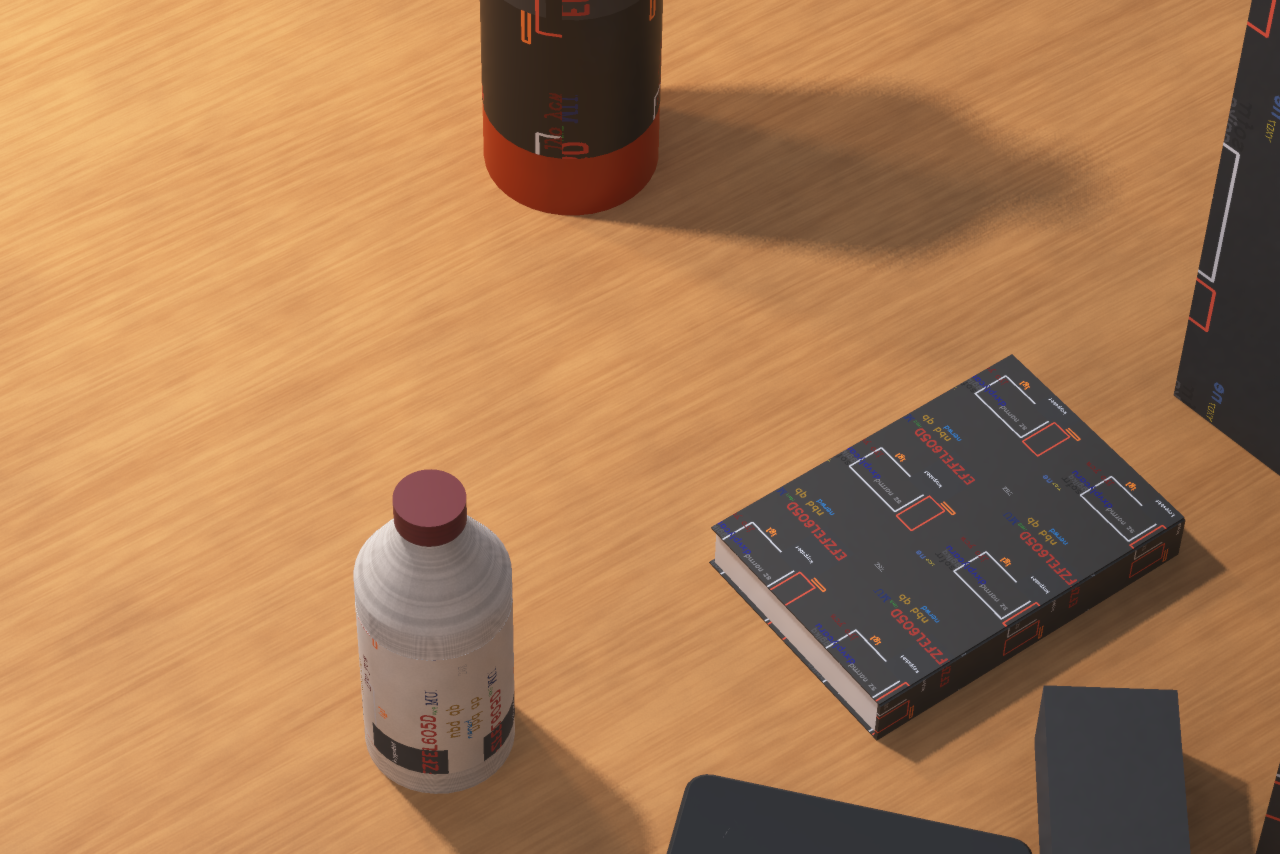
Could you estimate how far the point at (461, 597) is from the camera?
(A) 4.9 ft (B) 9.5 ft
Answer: (A)
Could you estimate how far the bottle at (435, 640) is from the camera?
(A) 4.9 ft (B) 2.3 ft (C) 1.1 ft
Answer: (A)
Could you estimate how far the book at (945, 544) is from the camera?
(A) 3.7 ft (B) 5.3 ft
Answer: (B)
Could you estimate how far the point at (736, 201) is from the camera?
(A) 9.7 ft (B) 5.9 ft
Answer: (B)
